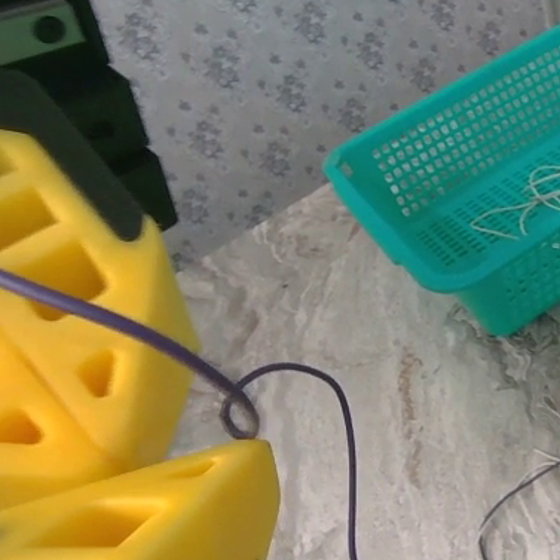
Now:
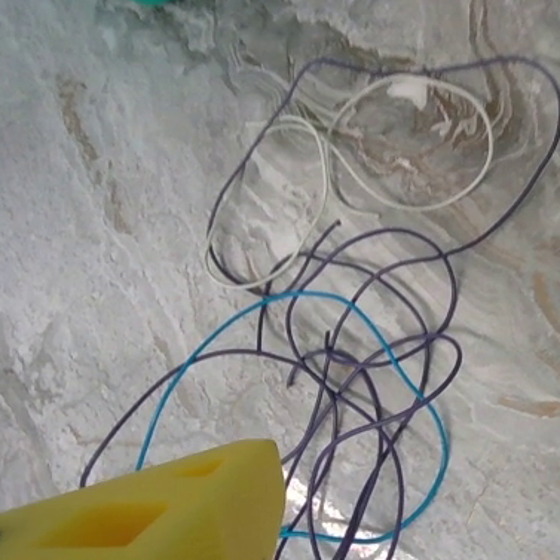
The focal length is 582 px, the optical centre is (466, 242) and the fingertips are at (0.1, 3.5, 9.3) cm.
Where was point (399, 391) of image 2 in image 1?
out of view
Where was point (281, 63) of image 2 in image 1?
out of view
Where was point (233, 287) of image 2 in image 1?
out of view
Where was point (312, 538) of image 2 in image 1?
out of view
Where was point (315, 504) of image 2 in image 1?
out of view
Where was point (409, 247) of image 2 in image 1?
out of view
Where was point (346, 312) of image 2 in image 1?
out of view
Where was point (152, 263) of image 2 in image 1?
[428, 521]
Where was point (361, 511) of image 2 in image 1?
out of view
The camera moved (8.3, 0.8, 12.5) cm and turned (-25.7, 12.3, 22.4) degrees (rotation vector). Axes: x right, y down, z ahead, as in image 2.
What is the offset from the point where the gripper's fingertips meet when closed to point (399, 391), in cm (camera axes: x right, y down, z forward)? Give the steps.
Match in image 1: out of view, so can't triangulate
Depth: about 23.0 cm
Right of the camera = (x - centre x) * depth / focal length = (399 - 466) * 23.0 / 582 = -2.6 cm
Down from the camera = (y - centre y) * depth / focal length = (391 - 242) * 23.0 / 582 = 5.9 cm
From the fingertips = (right, down, depth) - fingertips = (-2.6, 5.9, 23.0) - (0.1, 3.5, 9.3) = (-2.7, 2.4, 13.7) cm
Would the fingertips close on that exact spot? no
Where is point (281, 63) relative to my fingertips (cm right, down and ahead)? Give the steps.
Match in image 1: out of view, so can't triangulate
Depth: about 29.0 cm
Right of the camera = (x - centre x) * depth / focal length = (281 - 466) * 29.0 / 582 = -9.2 cm
Down from the camera = (y - centre y) * depth / focal length = (63 - 242) * 29.0 / 582 = -8.9 cm
From the fingertips = (right, down, depth) - fingertips = (-9.2, -8.9, 29.0) - (0.1, 3.5, 9.3) = (-9.3, -12.4, 19.7) cm
Would the fingertips close on that exact spot? no
